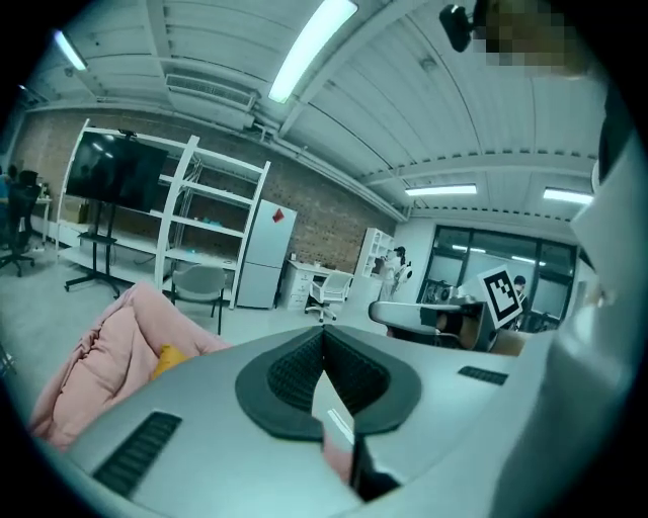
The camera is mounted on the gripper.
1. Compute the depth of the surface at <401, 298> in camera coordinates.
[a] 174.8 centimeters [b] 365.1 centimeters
[b] 365.1 centimeters
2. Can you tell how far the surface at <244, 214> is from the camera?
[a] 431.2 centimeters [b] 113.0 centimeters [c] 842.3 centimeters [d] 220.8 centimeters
[d] 220.8 centimeters
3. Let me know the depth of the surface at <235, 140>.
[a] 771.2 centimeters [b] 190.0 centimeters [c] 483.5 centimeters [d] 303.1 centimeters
[b] 190.0 centimeters
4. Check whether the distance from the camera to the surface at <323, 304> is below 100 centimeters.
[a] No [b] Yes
[a] No
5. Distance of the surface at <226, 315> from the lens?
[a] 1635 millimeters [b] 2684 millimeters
[a] 1635 millimeters
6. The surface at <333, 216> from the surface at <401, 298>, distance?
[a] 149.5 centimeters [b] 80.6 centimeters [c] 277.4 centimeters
[c] 277.4 centimeters
